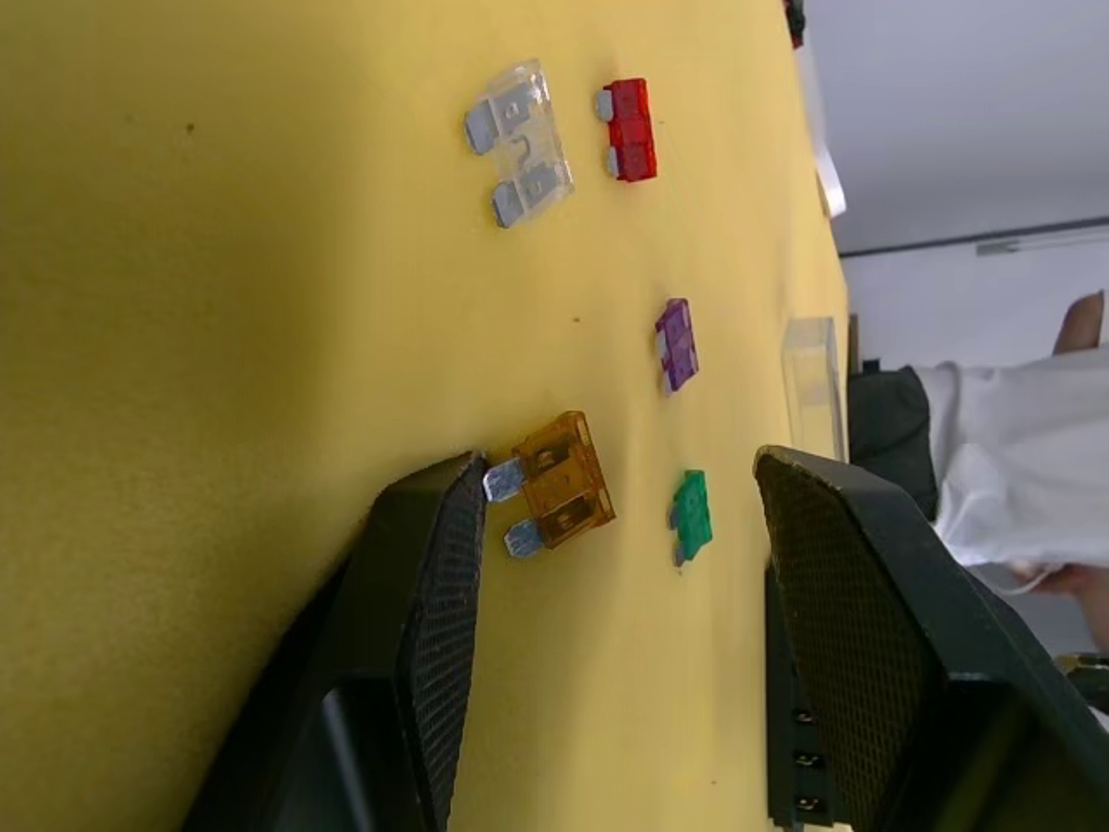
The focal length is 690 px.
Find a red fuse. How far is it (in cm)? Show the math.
Location: (621, 103)
Endpoints: (618, 80), (633, 181)
Size in pixels = sqrt((633 - 618)^2 + (181 - 80)^2) = 102 px
True size ≈ 2.0 cm
Depth = focal length * true size / size in pixels = 690 * 2.0 / 102 = 13.5 cm
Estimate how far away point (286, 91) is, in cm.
6.8
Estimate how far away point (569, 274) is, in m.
0.121
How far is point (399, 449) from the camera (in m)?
0.082
